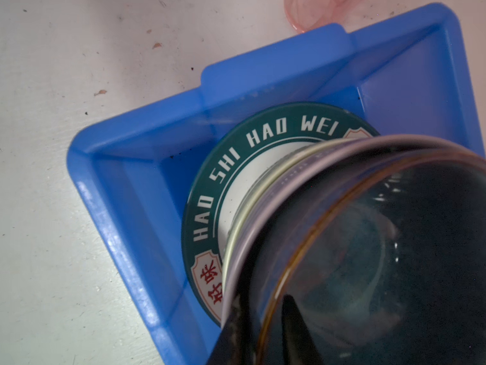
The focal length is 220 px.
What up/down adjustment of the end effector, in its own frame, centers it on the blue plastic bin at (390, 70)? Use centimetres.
Up by 8.6 cm.

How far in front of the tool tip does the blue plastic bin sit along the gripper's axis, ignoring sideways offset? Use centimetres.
14.1 cm.

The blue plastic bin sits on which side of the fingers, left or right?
Right.

